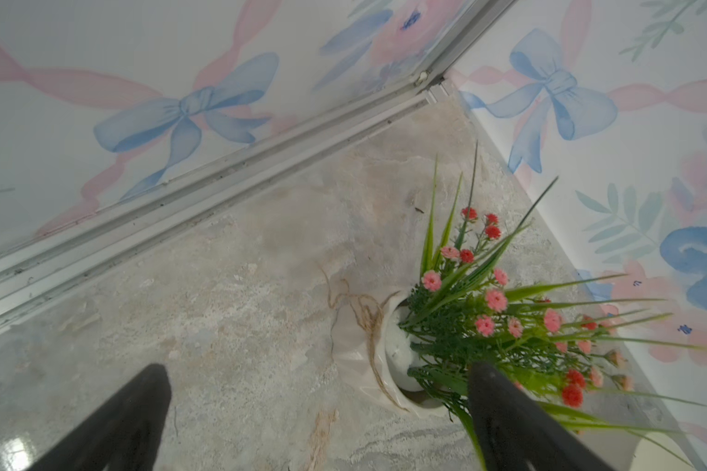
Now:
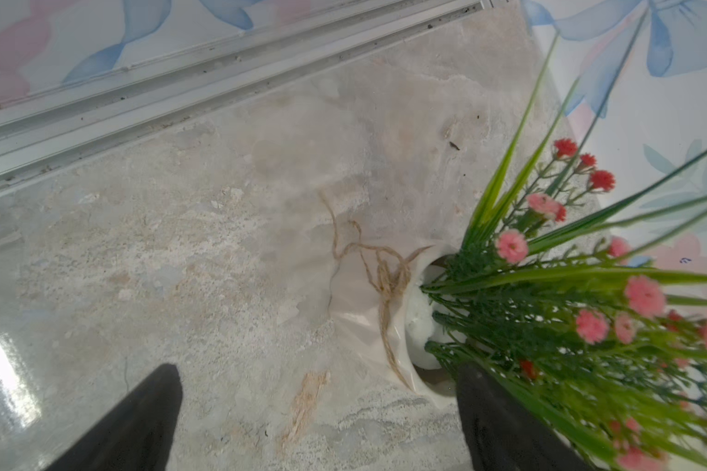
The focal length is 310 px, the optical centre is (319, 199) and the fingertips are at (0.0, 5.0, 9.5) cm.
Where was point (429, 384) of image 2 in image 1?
[414, 402]
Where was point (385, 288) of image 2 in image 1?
[367, 325]
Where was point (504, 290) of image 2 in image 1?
[441, 313]
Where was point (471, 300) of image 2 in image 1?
[429, 326]
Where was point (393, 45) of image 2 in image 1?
[361, 141]
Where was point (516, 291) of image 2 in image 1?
[449, 312]
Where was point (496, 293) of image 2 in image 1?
[437, 316]
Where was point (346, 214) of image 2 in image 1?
[338, 274]
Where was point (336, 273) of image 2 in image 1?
[335, 324]
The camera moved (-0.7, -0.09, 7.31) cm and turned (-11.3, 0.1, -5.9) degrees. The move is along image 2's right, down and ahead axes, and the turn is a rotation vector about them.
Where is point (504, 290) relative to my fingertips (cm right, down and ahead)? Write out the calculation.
Match in image 1: (441, 313)
Lens distortion: small
Without the rotation = (441, 313) rotated by (11.3, -0.1, 5.9) degrees = (425, 259)
Disparity in x = 425 - 504 = -79 px
Pixels from centre = 425 - 319 = 106 px
Depth = (focal length · move right - pixels from centre · move ahead) / disparity = (310 · (-0.7) - 106 · 7.31) / (-79) = (-217 - 774.86) / (-79) = -991.86 / (-79) = 12.6 cm
Right of the camera ≈ 7.5 cm
Down from the camera ≈ 3.5 cm
From the fingertips = (right, down, depth) - fingertips = (7.5, 3.5, 12.6) - (0.0, 5.0, 9.5) = (7.5, -1.5, 3.1) cm
Between the fingers? no
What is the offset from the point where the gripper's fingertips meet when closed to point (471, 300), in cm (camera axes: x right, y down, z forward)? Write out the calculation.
Match in image 1: (429, 326)
Lens distortion: small
Without the rotation = (429, 326) rotated by (11.3, -0.1, 5.9) degrees = (412, 269)
Disparity in x = 412 - 471 = -59 px
Pixels from centre = 412 - 319 = 93 px
Depth = (focal length · move right - pixels from centre · move ahead) / disparity = (310 · (-0.7) - 93 · 7.31) / (-59) = (-217 - 679.83) / (-59) = -896.83 / (-59) = 15.2 cm
Right of the camera ≈ 7.5 cm
Down from the camera ≈ 4.7 cm
From the fingertips = (right, down, depth) - fingertips = (7.5, 4.7, 15.2) - (0.0, 5.0, 9.5) = (7.5, -0.3, 5.7) cm
Between the fingers? no
